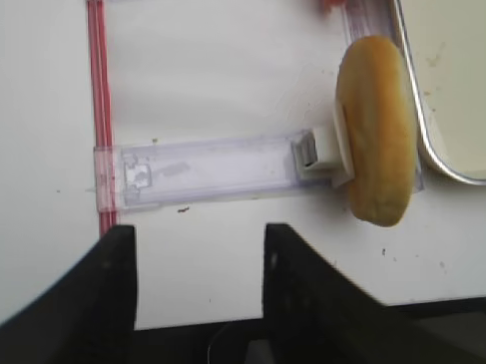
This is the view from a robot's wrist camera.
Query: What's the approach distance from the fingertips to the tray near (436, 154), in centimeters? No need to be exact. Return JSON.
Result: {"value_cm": 17}
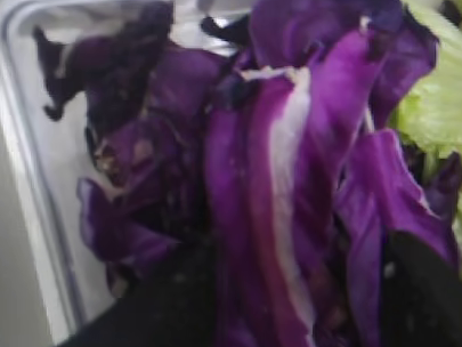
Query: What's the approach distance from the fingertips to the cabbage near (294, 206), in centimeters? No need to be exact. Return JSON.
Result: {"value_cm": 2}
